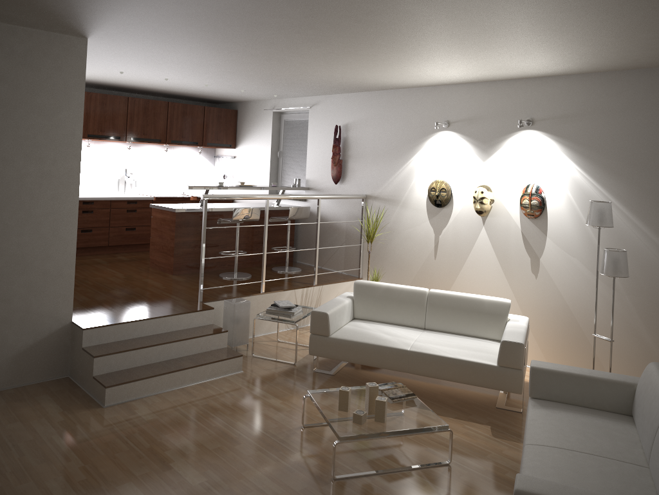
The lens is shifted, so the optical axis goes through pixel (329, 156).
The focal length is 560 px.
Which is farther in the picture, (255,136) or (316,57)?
(255,136)

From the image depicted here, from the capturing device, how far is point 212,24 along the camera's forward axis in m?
4.00

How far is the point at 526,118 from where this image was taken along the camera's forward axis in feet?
18.3

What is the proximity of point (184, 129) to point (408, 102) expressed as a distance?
3718 millimetres

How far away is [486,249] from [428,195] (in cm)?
91

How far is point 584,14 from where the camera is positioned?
3298 mm

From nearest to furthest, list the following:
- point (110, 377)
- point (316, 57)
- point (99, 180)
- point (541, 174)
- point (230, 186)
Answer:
1. point (110, 377)
2. point (316, 57)
3. point (541, 174)
4. point (230, 186)
5. point (99, 180)

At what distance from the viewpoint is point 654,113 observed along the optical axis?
473 centimetres

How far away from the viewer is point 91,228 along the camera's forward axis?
7693mm

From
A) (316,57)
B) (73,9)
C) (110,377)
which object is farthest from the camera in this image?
(316,57)

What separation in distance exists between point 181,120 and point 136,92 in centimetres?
79

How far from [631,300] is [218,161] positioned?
661 cm

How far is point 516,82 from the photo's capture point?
18.6ft

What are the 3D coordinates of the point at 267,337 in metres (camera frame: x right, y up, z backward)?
(-0.66, -1.90, -5.95)

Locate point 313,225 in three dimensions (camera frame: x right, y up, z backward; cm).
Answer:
(-22, -94, -778)

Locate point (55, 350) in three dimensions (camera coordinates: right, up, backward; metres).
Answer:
(-2.23, -1.57, -4.59)

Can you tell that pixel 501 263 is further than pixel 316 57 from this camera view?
Yes

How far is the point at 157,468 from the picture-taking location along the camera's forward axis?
3.35 meters

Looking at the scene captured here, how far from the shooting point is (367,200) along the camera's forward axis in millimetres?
7065

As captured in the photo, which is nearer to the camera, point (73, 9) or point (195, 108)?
point (73, 9)

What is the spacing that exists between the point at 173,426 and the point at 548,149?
4.00m

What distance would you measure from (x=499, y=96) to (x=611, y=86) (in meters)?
1.10

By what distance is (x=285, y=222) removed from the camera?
7838 millimetres
